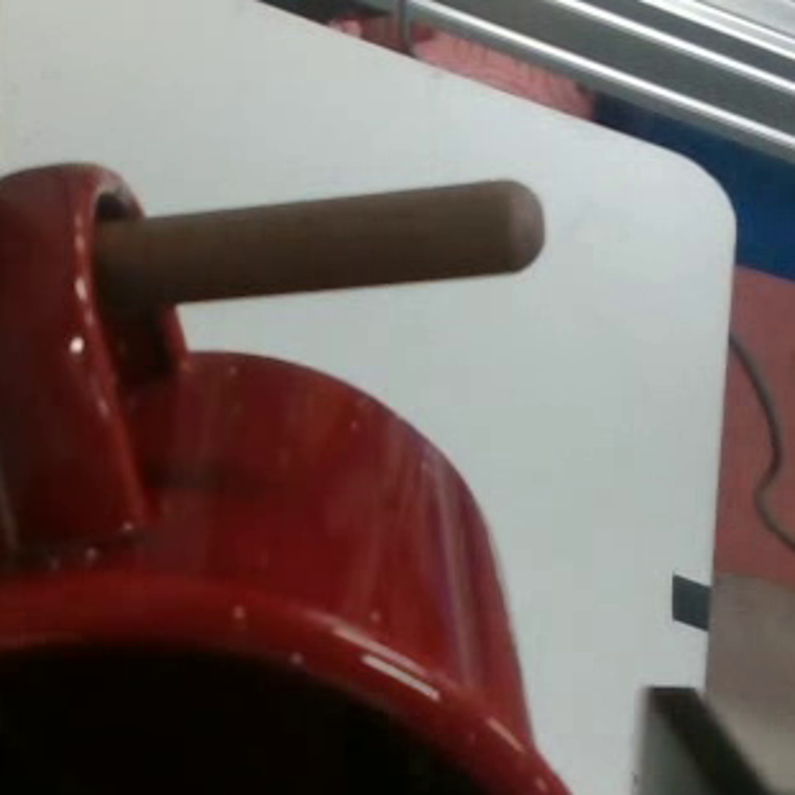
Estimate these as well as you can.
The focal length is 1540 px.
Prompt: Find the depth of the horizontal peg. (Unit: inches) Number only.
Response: 6.1

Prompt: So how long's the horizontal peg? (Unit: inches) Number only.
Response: 1.8

